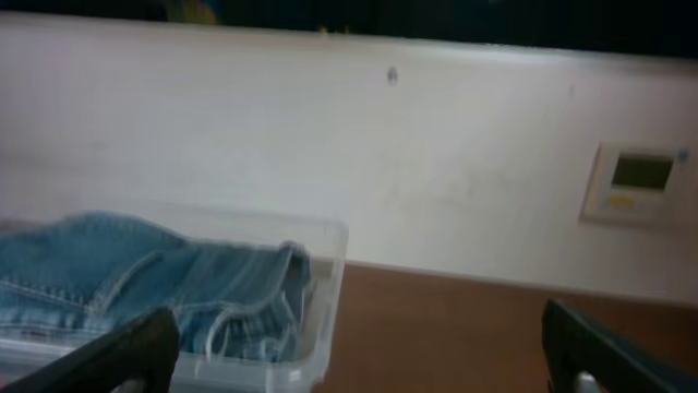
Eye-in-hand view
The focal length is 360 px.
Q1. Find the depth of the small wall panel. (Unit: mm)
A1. 562

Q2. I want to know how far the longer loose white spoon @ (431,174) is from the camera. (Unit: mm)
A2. no longer loose white spoon in this image

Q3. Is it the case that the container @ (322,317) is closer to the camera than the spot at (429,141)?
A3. yes

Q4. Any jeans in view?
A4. yes

